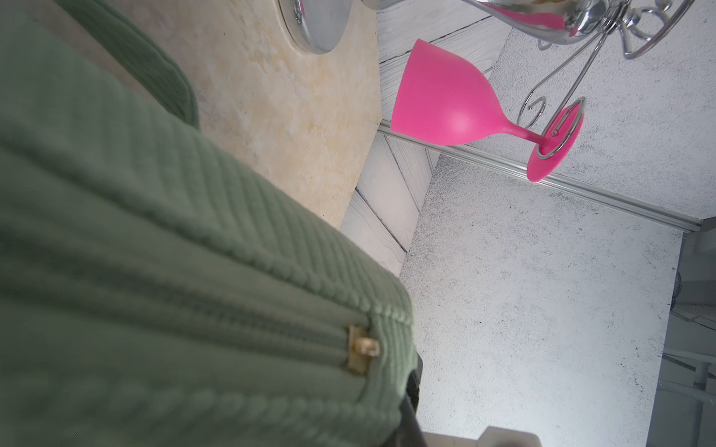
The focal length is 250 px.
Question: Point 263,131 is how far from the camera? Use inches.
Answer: 11.4 inches from the camera.

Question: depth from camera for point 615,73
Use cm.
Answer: Estimated at 45.8 centimetres.

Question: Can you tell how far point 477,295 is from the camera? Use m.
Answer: About 0.723 metres.

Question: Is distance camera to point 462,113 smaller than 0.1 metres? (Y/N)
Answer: N.

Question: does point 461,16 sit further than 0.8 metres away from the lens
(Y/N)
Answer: N.

